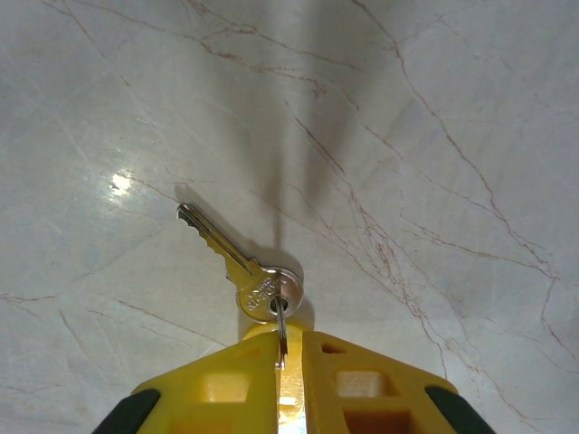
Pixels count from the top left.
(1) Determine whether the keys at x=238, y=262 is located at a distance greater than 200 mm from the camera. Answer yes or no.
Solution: no
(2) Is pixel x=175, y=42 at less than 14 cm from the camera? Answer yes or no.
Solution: yes
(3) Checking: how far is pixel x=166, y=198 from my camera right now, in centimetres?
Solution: Estimated at 8.5 cm.
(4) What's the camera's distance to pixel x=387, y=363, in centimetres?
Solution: 7.2 cm.
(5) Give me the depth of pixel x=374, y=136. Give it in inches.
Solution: That's 3.1 in.
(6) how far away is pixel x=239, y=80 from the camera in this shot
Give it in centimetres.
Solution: Looks like 7.3 cm.
